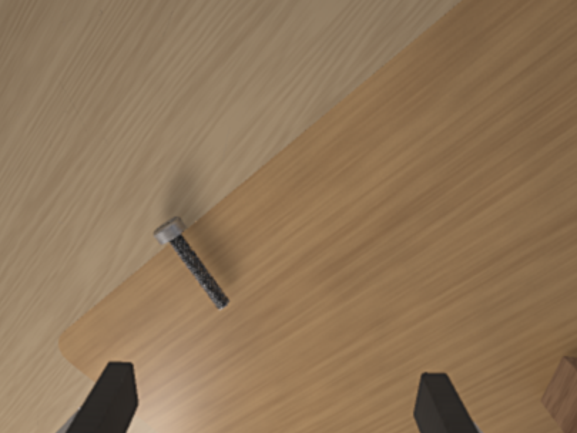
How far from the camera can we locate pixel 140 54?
0.554ft

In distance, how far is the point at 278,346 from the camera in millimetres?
222

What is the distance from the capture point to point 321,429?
24.4 cm

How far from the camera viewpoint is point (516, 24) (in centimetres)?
16.6

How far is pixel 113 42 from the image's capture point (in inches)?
6.57

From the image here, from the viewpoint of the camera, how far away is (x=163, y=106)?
0.578 ft

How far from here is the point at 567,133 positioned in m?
0.181

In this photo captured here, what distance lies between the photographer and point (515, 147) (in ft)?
0.600
